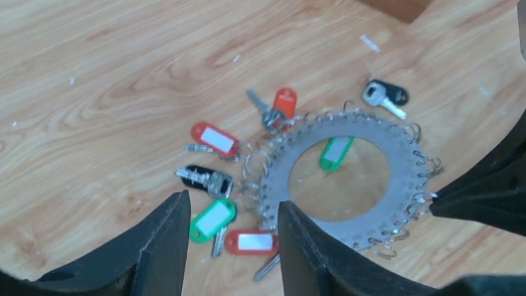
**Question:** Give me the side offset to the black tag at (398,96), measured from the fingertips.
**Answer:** Right: 17.4 cm.

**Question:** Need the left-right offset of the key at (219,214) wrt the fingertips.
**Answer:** Left: 1.4 cm.

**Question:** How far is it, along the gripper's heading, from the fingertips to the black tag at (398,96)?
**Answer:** 24.4 cm.

